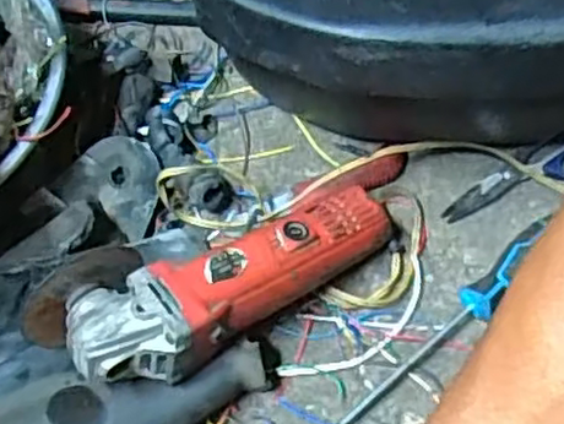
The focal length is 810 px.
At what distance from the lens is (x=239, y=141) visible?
74.6cm

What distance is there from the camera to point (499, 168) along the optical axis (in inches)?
29.01

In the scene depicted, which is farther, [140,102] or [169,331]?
[140,102]

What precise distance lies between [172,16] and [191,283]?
0.336 metres

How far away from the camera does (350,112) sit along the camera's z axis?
0.674 m

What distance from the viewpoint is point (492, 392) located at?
387mm

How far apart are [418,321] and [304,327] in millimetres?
91

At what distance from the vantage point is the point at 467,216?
712 mm

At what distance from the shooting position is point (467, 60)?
559 millimetres

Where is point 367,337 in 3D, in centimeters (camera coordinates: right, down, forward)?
(6.4, 9.6, 66.0)

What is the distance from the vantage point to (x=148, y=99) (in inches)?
29.23

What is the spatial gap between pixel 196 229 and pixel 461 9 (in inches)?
11.14

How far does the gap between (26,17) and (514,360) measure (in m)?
0.474

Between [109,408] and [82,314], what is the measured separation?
0.070 metres

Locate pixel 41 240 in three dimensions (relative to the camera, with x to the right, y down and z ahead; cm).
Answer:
(-18.6, 2.2, 61.8)

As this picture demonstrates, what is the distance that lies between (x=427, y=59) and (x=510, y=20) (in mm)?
59

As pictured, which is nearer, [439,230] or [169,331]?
[169,331]

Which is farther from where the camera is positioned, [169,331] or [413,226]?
[413,226]

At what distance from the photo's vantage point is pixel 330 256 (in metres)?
0.632

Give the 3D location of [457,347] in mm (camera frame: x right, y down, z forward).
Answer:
(134, 103, 666)

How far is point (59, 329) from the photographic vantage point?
588 mm
